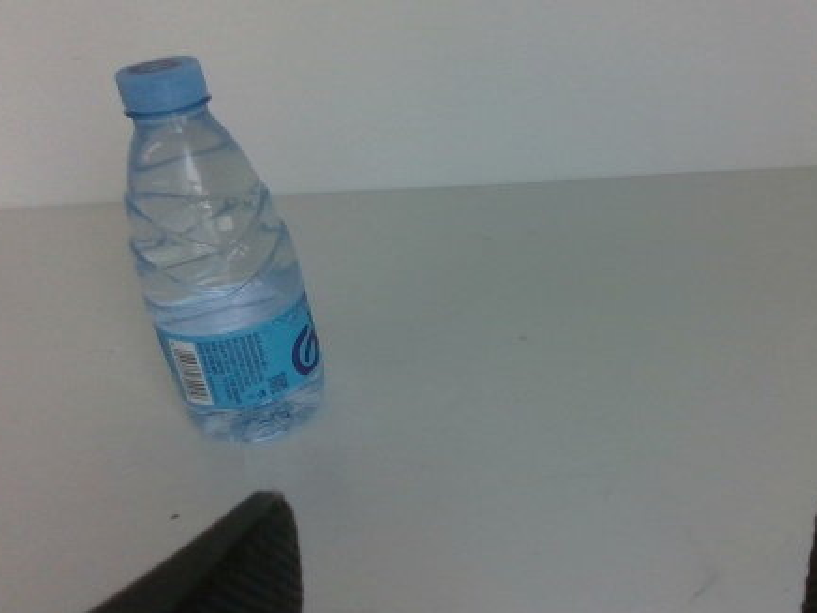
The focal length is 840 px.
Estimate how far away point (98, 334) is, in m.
0.493
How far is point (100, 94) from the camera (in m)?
0.598
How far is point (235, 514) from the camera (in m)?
0.107
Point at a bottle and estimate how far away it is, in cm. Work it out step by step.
Location: (208, 244)
Edges: (160, 61), (265, 439)
Size in pixels = √((265 − 160)² + (439 − 61)²) = 392 px
Physical size ≈ 16.5 cm
Depth = focal length × physical size / size in pixels = 840 × 16.5 / 392 = 35.4 cm
